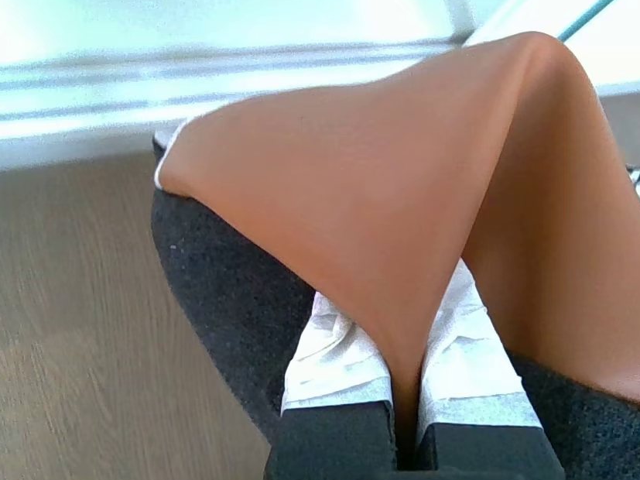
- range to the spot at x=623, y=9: 754 millimeters.
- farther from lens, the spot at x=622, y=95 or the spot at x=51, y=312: The spot at x=622, y=95.
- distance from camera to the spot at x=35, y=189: 709 millimeters.
